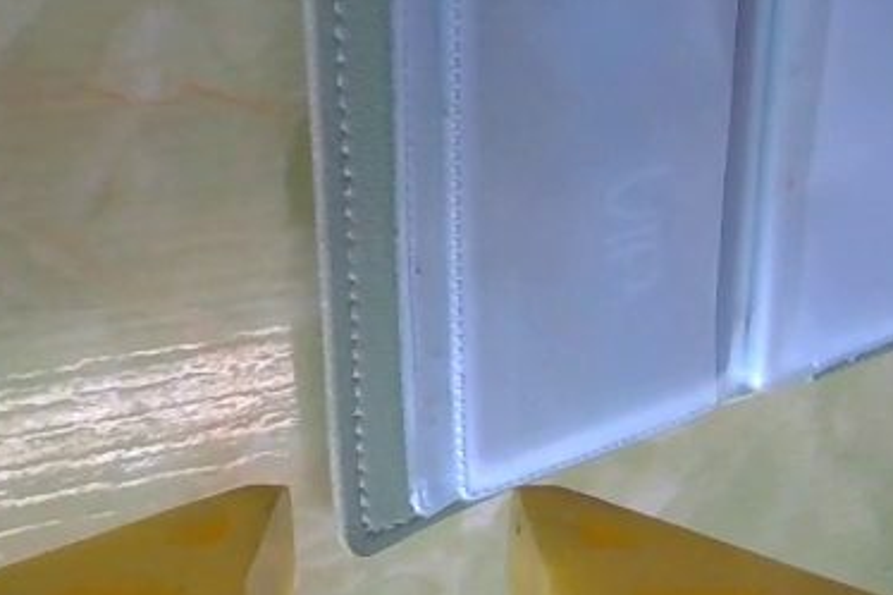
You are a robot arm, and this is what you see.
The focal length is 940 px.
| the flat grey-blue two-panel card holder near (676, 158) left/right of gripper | right |
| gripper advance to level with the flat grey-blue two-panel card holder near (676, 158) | 2.4in |
